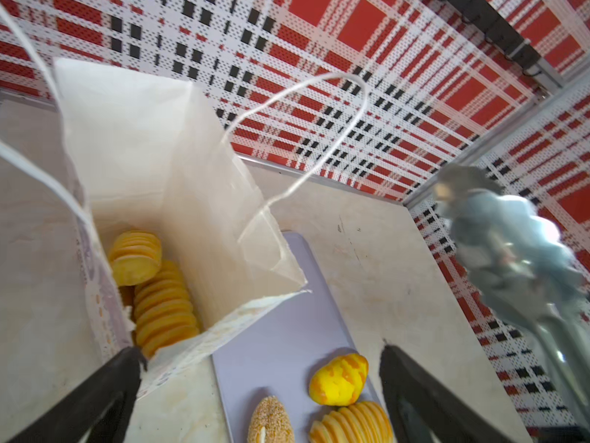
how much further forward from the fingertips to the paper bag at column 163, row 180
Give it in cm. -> Around 26.5 cm
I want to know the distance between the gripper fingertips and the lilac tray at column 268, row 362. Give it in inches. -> Around 13.6 in
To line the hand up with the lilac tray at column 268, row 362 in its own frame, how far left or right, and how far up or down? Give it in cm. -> Right: 1.6 cm, down: 28.2 cm
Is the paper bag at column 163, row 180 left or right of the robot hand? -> Left
